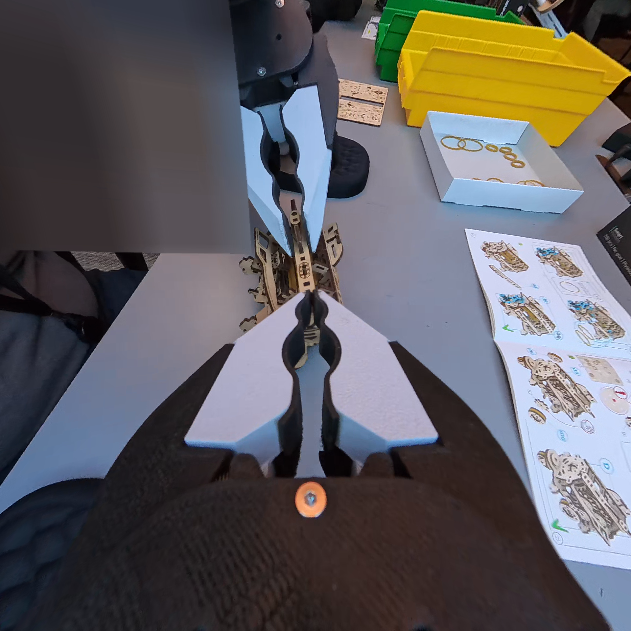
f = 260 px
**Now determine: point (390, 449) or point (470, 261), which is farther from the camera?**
point (470, 261)

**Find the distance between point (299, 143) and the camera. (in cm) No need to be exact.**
17 cm

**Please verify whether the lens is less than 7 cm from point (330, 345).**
no

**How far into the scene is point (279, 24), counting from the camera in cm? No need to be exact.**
16 cm

